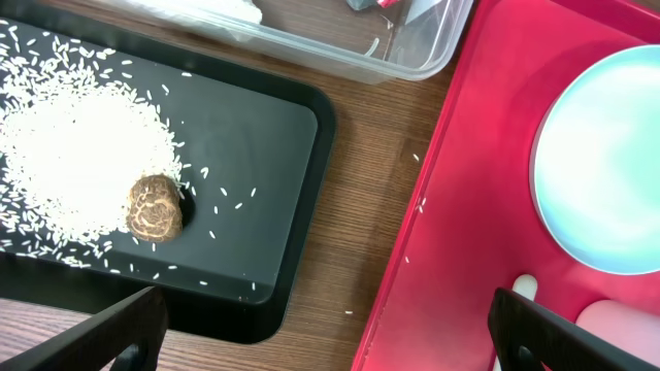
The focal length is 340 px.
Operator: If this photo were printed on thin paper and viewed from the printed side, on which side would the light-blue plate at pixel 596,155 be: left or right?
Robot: right
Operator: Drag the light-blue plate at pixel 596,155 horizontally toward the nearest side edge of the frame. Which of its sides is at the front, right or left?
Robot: right
